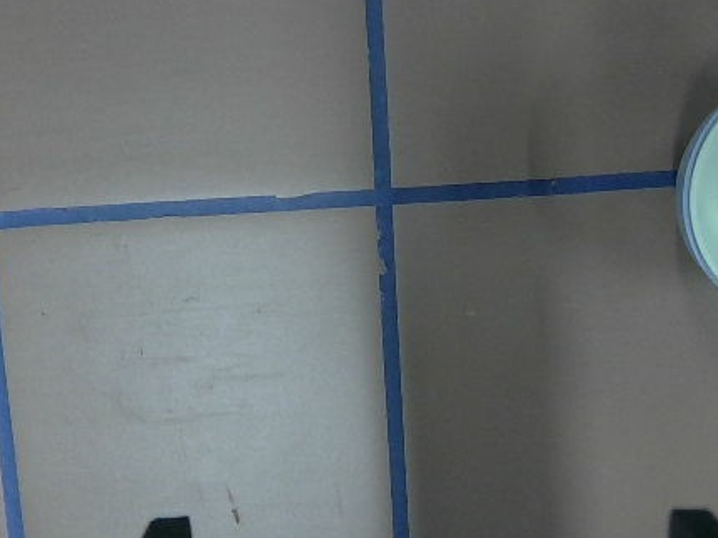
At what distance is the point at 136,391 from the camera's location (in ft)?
1.581

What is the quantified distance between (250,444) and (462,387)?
0.446ft

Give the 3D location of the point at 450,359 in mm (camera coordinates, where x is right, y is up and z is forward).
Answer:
(56, -56, 479)

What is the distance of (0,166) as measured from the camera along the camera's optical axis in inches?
18.17

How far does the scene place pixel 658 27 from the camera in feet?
1.477

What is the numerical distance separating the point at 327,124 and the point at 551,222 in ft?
0.478

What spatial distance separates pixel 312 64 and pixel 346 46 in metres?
0.022

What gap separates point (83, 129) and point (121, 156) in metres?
0.027

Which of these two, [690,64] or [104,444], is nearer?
[690,64]

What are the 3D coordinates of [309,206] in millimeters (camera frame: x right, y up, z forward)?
(-30, 37, 465)

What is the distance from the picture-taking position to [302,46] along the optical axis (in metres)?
0.451

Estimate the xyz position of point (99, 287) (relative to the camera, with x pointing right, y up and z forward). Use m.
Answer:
(-0.157, -0.011, 0.472)

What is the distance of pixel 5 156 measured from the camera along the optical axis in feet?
1.512

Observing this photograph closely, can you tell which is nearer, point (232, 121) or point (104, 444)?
point (232, 121)

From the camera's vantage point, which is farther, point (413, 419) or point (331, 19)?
point (413, 419)

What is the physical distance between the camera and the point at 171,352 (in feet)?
1.569

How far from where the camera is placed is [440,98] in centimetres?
45.6

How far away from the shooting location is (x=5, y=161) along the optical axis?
1.513 ft

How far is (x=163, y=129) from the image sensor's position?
0.458 m

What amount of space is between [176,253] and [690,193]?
11.59 inches

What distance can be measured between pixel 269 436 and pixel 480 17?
283mm
